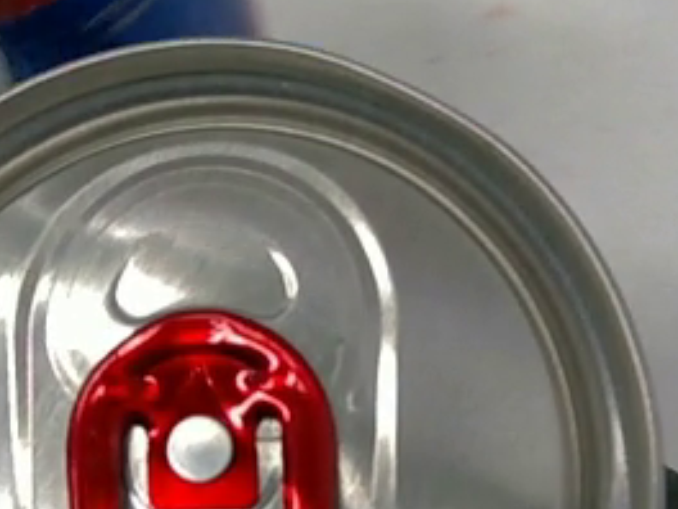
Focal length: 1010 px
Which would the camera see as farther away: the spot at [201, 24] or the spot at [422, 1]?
The spot at [422, 1]
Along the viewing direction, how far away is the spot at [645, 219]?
Roughly 22.2 cm
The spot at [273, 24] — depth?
Roughly 24.2 cm
